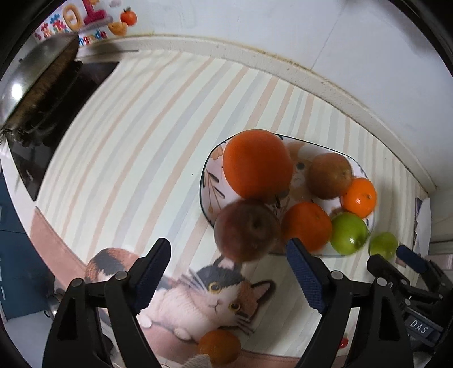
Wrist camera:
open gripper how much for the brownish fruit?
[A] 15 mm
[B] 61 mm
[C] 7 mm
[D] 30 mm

[B] 61 mm

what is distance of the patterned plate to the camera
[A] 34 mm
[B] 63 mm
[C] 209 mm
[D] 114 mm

[C] 209 mm

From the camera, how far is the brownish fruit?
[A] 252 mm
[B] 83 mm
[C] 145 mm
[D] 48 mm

[C] 145 mm

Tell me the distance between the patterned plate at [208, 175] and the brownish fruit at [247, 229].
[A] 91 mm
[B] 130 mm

[A] 91 mm

